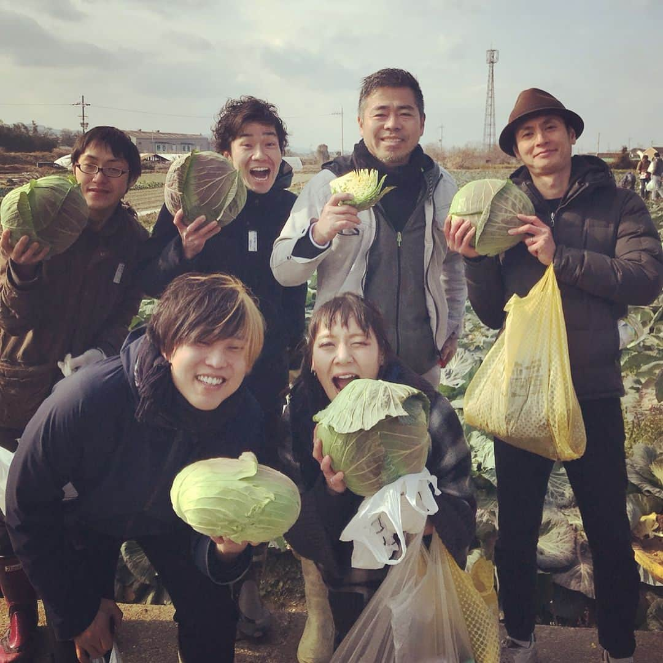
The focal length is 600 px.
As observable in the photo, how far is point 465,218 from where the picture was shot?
7.39 ft

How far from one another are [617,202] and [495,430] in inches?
38.3

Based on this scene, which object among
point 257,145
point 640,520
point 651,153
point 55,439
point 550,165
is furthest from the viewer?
point 651,153

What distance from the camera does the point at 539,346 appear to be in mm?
2162

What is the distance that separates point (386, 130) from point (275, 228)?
660mm

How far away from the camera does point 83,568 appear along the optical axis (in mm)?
2096

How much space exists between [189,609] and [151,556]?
24 centimetres

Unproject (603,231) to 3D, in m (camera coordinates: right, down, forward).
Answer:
(1.01, -0.37, 2.24)

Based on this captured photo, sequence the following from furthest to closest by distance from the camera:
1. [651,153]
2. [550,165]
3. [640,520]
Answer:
[651,153], [640,520], [550,165]

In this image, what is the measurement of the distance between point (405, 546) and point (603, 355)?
1044 mm

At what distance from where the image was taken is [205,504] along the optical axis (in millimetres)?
1693

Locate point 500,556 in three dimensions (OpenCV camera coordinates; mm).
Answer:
(675, 898, 2404)

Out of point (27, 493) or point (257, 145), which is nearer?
point (27, 493)

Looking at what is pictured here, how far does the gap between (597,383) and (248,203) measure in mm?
1656

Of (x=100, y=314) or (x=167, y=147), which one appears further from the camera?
(x=167, y=147)

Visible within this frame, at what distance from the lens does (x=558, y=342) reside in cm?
213

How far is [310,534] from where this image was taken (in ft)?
7.16

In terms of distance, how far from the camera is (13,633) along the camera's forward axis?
2512 millimetres

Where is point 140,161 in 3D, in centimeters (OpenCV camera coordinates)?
(-82, -73, 258)

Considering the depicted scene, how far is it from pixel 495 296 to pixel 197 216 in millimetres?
1245

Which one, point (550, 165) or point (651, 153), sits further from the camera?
point (651, 153)

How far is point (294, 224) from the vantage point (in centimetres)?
260

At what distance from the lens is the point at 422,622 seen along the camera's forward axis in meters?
2.02
